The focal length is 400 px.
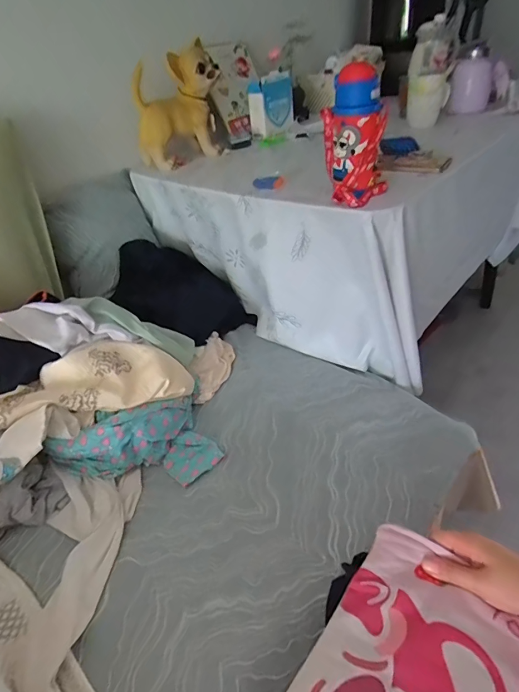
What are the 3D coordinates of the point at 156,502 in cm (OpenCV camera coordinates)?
(-16.9, 25.6, 65.0)

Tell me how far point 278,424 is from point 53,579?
42.7 centimetres

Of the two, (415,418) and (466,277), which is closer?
(415,418)

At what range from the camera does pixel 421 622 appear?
1.272 ft

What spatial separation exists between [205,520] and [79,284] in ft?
2.28

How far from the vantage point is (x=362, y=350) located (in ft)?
2.79

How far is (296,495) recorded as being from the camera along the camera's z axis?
62.7cm

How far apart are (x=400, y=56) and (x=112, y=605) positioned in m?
1.58

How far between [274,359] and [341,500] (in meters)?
0.36

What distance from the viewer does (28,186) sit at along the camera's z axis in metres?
0.82

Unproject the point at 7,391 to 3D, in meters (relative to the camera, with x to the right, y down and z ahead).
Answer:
(-0.424, 0.077, 0.667)

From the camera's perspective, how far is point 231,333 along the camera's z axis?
0.98m

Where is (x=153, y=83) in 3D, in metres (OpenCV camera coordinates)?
(-0.248, -0.617, 0.934)

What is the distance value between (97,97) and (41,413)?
0.75 meters

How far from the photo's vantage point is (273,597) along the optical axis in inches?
20.79

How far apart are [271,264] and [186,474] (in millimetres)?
432

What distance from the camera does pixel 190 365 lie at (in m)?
0.82

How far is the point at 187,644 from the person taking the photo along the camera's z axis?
492 millimetres

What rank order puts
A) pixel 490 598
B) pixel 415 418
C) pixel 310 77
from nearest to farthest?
pixel 490 598 → pixel 415 418 → pixel 310 77

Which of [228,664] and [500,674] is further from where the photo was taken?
[228,664]

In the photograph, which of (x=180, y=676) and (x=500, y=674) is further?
(x=180, y=676)

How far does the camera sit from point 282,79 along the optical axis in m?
1.09

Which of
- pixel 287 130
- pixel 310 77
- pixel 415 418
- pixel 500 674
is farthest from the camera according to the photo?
pixel 310 77
